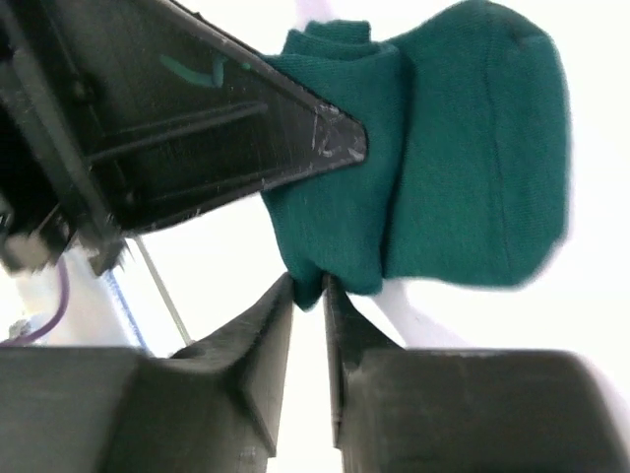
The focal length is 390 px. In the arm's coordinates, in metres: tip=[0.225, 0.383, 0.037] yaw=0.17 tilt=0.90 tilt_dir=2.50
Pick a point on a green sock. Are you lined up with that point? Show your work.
Green sock: pixel (463, 93)
Going straight down, the gripper lands at: (309, 282)
Offset right in the picture ≈ 0.048 m
Offset up in the picture ≈ 0.068 m
Picture right, in the arm's axes = (cos(yaw), sin(yaw)) = (cos(0.17), sin(0.17)) = (0.986, 0.169)
Picture up, in the arm's axes = (-sin(yaw), cos(yaw)) = (-0.169, 0.986)
Move = offset right × picture right + offset up × picture up = 0.048 × (0.986, 0.169) + 0.068 × (-0.169, 0.986) = (0.036, 0.075) m
Goal = tip + move = (0.225, 0.383) + (0.036, 0.075) = (0.261, 0.458) m
Distance to move = √(0.036² + 0.075²) = 0.083 m
Lined up (within 0.02 m)? 0.083 ≥ 0.02, so no
